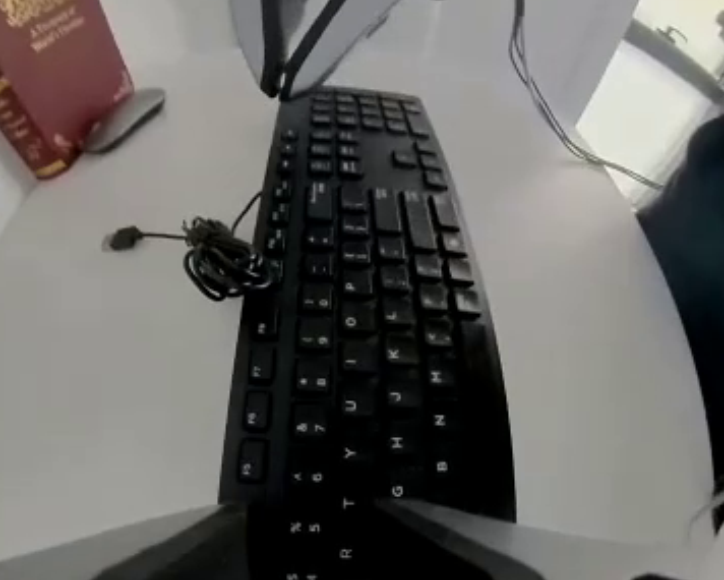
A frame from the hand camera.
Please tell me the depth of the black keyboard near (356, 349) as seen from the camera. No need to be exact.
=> 14 cm
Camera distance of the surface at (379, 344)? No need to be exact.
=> 15 cm
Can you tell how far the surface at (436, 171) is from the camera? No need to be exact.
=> 21 cm
